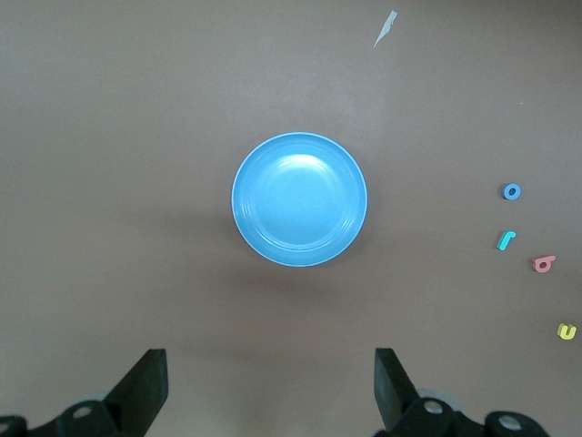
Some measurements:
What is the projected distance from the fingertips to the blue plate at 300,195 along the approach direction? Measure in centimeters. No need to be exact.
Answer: 37 centimeters
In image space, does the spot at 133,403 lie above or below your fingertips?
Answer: below
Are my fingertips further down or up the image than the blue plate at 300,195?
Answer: down
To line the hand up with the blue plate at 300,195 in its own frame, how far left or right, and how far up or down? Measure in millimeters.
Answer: 20 millimeters right / 71 millimeters up
